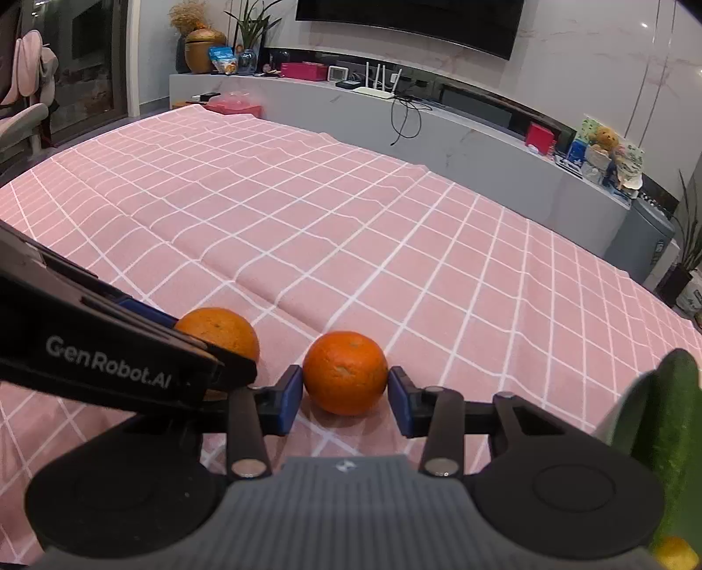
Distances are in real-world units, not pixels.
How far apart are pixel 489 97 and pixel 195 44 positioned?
6.117ft

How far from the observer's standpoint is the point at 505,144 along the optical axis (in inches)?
48.40

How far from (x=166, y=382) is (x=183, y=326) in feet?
0.271

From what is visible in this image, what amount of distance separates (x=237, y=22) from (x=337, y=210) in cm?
222.5

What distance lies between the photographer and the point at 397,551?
0.118 feet

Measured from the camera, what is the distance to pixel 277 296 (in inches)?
8.49

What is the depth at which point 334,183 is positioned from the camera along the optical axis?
35.9cm

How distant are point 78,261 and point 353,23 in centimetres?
181.9

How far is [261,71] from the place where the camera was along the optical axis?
1.741 m

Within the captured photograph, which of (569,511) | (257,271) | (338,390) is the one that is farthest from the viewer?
(257,271)

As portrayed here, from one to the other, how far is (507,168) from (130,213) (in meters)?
1.480

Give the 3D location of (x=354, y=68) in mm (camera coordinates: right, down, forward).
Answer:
(52, -1279, 1531)

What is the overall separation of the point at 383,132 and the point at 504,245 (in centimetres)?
136.6

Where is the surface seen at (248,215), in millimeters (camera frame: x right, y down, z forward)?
(-89, -72, 284)

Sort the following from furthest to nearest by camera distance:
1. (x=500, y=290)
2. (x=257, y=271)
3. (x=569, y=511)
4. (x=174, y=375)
1. (x=500, y=290)
2. (x=257, y=271)
3. (x=174, y=375)
4. (x=569, y=511)

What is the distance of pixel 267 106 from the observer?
5.465 ft

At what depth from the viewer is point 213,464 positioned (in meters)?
0.129

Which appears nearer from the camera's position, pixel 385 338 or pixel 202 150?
pixel 385 338

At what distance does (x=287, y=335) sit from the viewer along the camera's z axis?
0.644 ft

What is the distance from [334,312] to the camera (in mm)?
214

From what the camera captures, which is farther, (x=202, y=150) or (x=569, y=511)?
(x=202, y=150)

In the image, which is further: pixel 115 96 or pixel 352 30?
pixel 115 96

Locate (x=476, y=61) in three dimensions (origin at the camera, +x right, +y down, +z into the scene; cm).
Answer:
(65.6, -117.0, 123.9)
